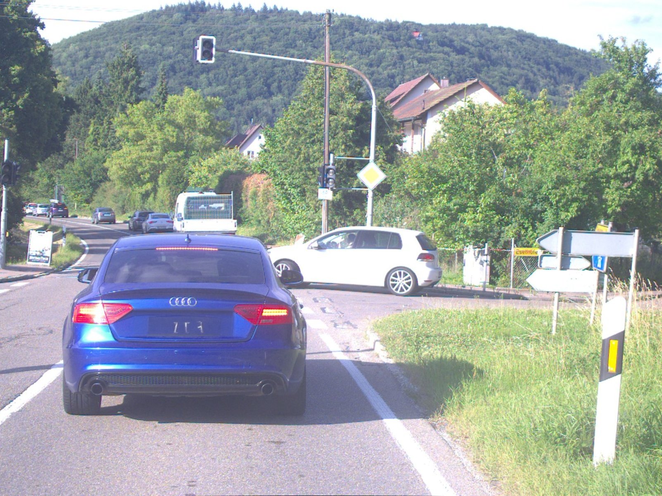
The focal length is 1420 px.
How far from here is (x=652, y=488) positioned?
7188 mm

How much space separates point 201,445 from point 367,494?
193 centimetres

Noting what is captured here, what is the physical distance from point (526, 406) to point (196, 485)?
3.41 m

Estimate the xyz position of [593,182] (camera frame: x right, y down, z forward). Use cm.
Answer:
(642, -158, 3476)

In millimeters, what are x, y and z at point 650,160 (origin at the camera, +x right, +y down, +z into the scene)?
(7902, -2165, 35189)

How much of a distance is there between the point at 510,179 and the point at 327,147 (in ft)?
80.4

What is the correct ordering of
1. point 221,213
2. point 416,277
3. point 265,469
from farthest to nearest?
point 221,213
point 416,277
point 265,469

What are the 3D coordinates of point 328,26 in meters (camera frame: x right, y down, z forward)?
(-0.09, -9.22, 59.19)

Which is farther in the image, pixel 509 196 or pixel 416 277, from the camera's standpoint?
pixel 509 196

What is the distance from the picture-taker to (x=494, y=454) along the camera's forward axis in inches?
345

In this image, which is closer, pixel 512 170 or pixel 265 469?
pixel 265 469

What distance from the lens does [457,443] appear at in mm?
9862

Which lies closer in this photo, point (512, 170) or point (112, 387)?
point (112, 387)

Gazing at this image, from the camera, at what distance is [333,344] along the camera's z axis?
57.4 feet

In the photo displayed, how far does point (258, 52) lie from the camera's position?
3878cm

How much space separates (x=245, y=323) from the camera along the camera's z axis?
9832mm

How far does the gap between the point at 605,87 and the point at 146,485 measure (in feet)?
99.8

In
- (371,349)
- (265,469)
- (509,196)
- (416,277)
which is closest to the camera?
(265,469)

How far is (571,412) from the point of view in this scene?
379 inches

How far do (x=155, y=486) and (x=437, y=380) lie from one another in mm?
5716

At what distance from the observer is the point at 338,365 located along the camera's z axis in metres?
15.1

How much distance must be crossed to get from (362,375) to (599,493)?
6.89m

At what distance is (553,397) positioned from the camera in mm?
10145
